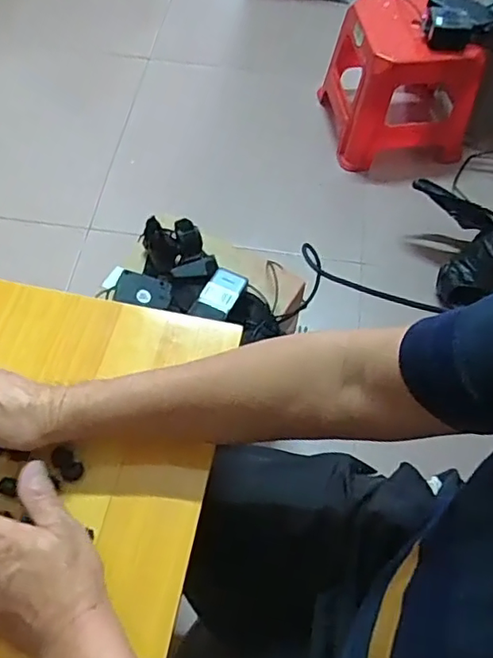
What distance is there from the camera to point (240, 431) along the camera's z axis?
434mm

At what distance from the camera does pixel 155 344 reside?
548mm

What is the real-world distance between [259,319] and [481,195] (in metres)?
0.963

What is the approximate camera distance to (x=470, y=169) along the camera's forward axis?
1483 mm

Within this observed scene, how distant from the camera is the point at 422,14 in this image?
4.271 feet

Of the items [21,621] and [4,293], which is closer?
[21,621]

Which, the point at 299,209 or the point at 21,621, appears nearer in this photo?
the point at 21,621

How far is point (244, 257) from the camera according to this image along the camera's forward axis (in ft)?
3.106

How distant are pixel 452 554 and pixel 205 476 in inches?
7.98

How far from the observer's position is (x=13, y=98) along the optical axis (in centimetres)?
154.0

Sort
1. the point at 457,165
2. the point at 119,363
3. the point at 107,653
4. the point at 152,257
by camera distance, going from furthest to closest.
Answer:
the point at 457,165 > the point at 152,257 > the point at 119,363 > the point at 107,653

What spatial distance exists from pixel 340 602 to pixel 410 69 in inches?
45.67

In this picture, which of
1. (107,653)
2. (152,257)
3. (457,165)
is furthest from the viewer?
(457,165)

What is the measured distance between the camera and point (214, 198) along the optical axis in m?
1.467

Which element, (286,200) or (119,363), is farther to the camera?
(286,200)

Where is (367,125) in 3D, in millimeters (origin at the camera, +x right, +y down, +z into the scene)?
(296, -498, 1366)

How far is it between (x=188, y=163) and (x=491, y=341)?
4.035 ft

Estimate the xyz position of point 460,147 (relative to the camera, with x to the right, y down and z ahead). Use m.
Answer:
(0.556, -0.475, 1.459)

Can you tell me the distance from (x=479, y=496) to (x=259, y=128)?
1.196m

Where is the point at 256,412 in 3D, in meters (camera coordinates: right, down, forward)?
(0.008, 0.062, 0.424)

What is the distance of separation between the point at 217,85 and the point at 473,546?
1.242 m

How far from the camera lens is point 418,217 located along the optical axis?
148.7 cm

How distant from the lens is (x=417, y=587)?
38.5cm
